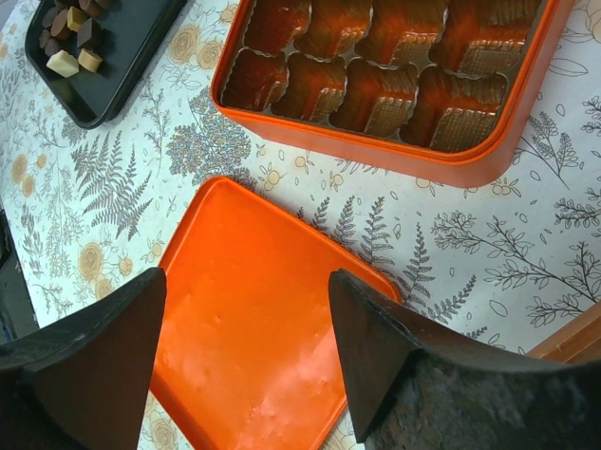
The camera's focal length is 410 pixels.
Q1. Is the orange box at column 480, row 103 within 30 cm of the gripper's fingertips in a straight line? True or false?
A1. true

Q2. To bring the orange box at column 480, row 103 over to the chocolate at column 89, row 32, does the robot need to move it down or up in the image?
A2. up

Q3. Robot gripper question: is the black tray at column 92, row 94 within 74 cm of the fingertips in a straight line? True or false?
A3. true

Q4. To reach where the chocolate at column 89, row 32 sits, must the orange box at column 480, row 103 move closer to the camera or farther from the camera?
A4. farther

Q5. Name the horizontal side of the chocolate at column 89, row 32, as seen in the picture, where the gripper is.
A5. right

